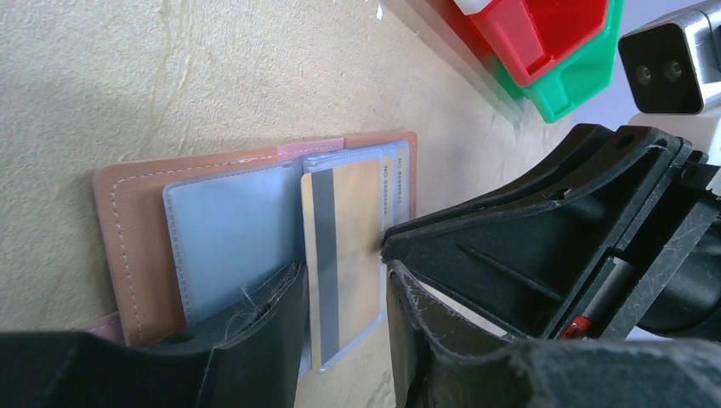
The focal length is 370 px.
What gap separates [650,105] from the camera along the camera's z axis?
183mm

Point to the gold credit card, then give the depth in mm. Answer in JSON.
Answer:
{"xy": [353, 229], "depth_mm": 164}

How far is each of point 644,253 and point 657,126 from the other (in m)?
0.074

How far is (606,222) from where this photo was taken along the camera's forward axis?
0.147 meters

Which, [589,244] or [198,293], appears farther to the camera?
[589,244]

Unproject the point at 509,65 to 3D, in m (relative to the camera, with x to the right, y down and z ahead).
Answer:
(0.104, -0.103, 0.263)

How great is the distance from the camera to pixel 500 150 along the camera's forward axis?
359 millimetres

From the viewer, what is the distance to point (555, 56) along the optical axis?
27.3 cm

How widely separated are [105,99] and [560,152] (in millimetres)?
185

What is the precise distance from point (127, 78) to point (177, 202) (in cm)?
3.5

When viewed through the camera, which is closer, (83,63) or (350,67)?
(83,63)

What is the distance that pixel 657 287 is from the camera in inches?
5.57

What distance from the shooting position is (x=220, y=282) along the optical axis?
120mm

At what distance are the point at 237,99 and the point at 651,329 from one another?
0.680 feet

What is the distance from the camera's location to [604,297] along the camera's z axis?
5.93 inches

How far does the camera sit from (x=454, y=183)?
0.919 ft

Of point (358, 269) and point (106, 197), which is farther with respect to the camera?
point (358, 269)

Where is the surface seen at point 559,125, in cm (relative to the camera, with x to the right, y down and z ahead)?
(31.4, -13.3, 58.7)
